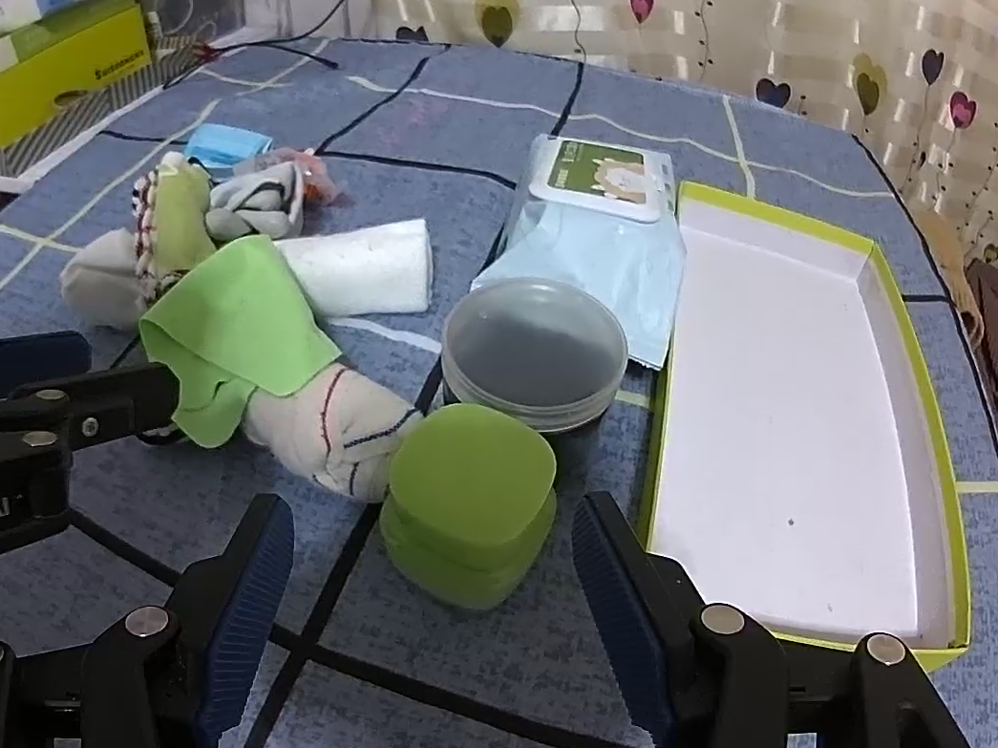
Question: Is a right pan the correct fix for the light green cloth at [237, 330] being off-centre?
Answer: No

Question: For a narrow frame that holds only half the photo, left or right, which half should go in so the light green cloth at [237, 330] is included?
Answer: Left

